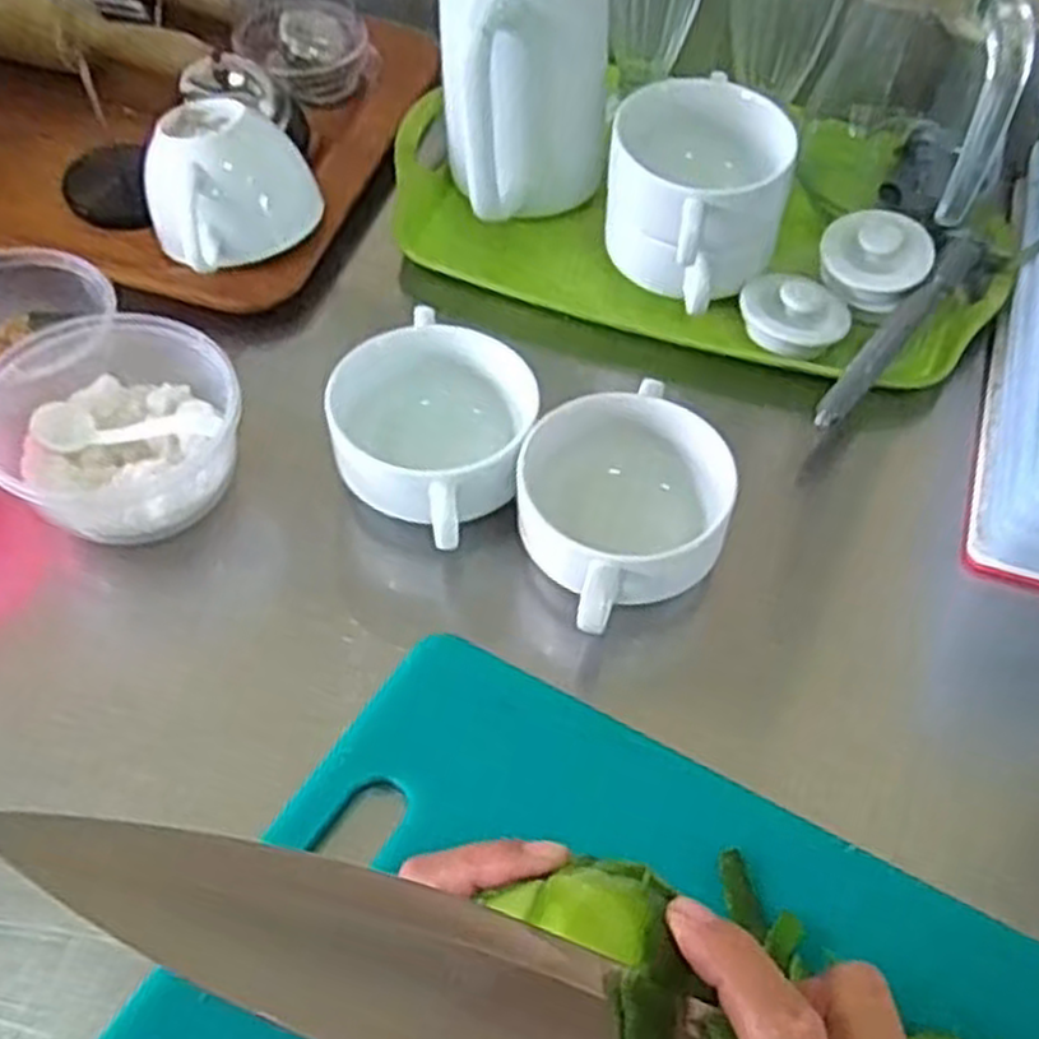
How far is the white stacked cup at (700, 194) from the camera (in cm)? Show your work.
Edge pixels: (697, 77), (697, 315)
Real size ≈ 13.3 cm
Size in pixels = 315 - 77 = 238 px
Focal length ≈ 1000 px
Depth = focal length * real size / size in pixels = 1000 * 13.3 / 238 = 55.9 cm
